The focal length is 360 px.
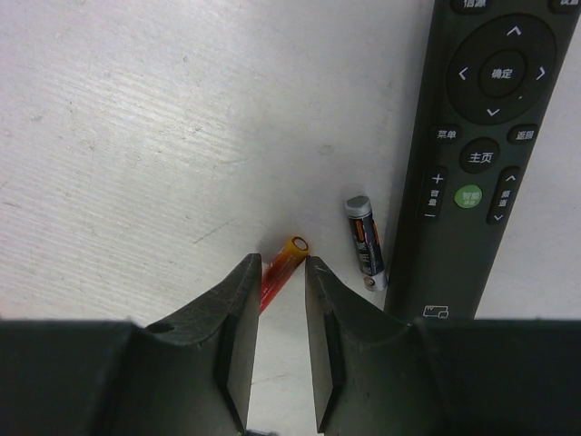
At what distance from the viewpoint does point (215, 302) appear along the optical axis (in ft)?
0.30

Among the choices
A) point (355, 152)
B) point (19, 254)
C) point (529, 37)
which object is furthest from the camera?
point (19, 254)

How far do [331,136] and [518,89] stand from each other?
5.7cm

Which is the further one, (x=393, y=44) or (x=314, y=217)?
(x=314, y=217)

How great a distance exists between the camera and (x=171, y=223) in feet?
0.48

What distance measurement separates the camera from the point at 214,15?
0.11m

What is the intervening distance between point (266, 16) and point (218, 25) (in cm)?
1.5

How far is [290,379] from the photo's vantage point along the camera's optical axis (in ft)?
0.65

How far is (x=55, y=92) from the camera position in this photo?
12.0cm

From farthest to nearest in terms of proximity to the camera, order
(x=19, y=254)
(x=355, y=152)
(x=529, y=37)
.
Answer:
(x=19, y=254), (x=355, y=152), (x=529, y=37)

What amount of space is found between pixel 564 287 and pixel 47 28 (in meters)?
0.22

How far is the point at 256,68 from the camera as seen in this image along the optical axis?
115 millimetres

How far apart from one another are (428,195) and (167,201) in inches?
3.84

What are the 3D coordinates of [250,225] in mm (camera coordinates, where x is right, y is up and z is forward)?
(-16, -4, 146)

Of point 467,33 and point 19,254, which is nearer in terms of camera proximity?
point 467,33

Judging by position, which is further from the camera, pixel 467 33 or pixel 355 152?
pixel 355 152

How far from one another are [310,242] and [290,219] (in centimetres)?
1.4

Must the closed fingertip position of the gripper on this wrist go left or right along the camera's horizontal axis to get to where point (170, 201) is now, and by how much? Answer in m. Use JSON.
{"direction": "left", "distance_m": 0.044}

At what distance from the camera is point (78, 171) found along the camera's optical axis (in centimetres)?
13.5

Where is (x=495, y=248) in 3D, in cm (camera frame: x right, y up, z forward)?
(7.8, -1.2, 13.4)

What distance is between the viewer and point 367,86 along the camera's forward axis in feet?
0.38

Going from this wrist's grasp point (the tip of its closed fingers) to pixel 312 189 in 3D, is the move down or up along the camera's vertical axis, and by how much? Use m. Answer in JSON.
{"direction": "up", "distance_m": 0.029}

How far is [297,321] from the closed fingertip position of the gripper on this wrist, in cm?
4.1

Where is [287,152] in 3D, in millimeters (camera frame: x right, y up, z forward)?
(0, 23, 129)

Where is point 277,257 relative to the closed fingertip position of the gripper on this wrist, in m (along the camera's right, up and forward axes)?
(-0.002, 0.002, 0.002)

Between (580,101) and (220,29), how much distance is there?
0.393 ft

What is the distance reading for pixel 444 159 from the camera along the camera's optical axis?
116 mm
